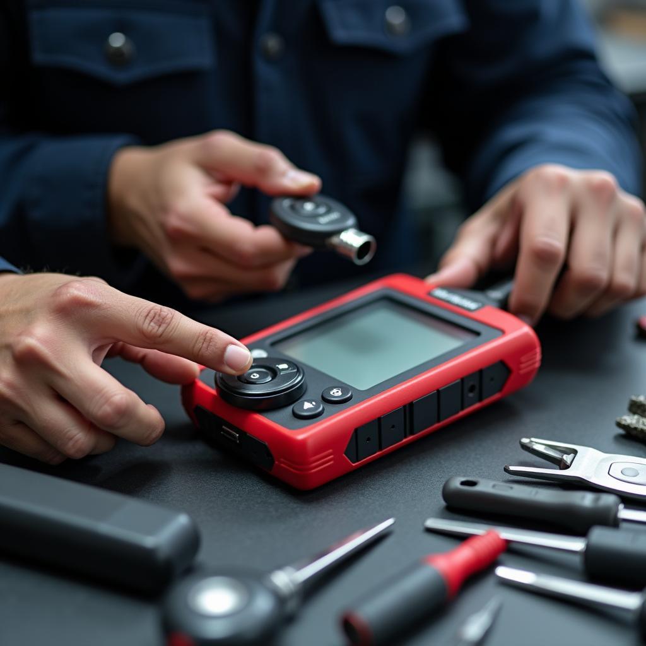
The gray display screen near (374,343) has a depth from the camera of 60.7 cm.
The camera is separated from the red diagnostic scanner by 57.4 cm.
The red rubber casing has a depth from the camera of 53.5 cm.
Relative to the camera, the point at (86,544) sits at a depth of 47.8 cm.
